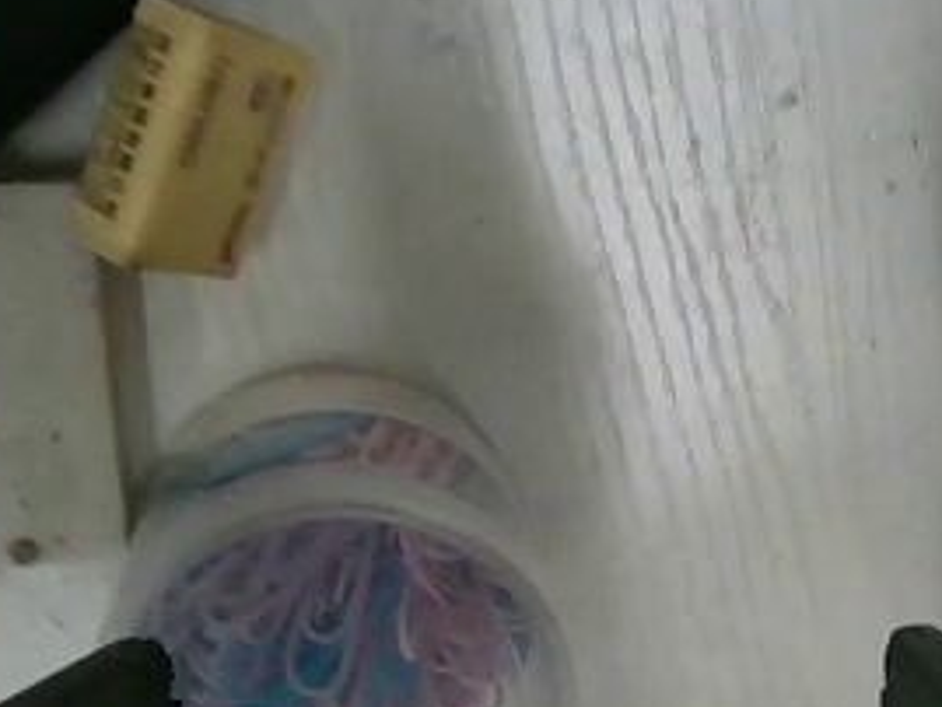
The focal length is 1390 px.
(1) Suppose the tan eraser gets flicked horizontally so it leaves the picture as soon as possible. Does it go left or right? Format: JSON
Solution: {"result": "left"}
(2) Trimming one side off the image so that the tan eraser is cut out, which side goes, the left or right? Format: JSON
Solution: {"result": "left"}
